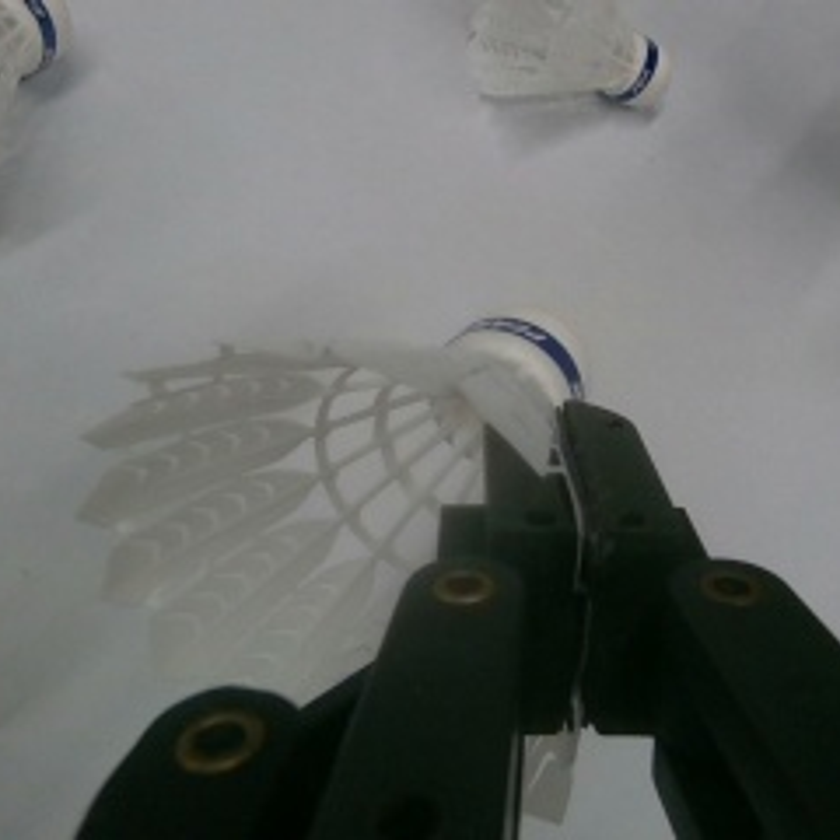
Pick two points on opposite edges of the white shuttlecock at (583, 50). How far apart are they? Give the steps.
Real size ~ 7.8 cm
Opposite edges: (470, 43), (665, 56)
Apparent size = sqrt((665 - 470)**2 + (56 - 43)**2) = 195 px
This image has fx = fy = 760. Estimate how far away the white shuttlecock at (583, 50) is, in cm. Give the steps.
Distance = focal length * real size / apparent size = 760 * 7.8 / 195 = 30.4 cm
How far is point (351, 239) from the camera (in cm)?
23.9
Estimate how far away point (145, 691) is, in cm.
16.4
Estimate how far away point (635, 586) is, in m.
0.078
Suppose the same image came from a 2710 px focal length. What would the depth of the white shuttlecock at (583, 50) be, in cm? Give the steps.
Distance = focal length * real size / apparent size = 2710 * 7.8 / 195 = 108.4 cm
